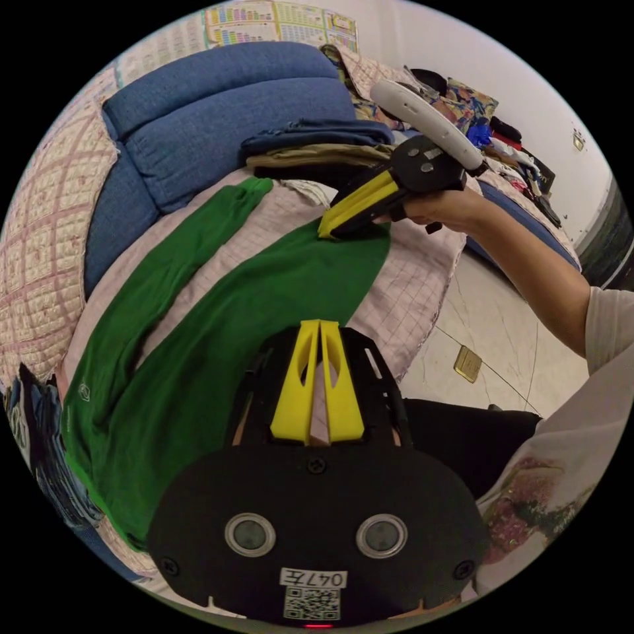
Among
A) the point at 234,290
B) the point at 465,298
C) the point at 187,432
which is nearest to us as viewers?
the point at 187,432

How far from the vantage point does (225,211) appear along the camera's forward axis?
398 millimetres

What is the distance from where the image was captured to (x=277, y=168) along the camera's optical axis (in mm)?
500

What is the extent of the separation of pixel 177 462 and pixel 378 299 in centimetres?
44.6

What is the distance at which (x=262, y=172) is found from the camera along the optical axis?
52.8 centimetres

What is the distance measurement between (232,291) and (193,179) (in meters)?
0.560

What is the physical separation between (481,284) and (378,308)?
1.556 m

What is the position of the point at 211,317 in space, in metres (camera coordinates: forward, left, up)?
(0.296, 0.187, 0.012)

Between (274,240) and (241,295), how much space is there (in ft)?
0.521

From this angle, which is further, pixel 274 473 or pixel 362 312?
pixel 362 312

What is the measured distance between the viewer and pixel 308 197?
43.4 cm

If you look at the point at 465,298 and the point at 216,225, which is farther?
the point at 465,298

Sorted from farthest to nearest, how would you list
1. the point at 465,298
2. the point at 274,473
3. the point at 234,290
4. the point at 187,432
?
the point at 465,298 > the point at 234,290 > the point at 187,432 > the point at 274,473

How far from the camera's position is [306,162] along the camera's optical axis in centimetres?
44.4

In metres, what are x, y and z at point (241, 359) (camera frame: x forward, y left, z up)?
(0.266, 0.117, -0.054)

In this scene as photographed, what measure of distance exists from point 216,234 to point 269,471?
0.468 metres

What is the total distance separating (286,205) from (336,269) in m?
0.277

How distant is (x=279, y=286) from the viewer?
0.311m

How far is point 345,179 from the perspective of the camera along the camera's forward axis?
1.452 feet

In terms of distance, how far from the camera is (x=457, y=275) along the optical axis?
1.188m

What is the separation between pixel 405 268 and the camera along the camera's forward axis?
34.3cm

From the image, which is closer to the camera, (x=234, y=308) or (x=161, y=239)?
(x=234, y=308)

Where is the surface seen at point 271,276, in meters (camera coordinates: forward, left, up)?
(0.320, 0.084, 0.085)
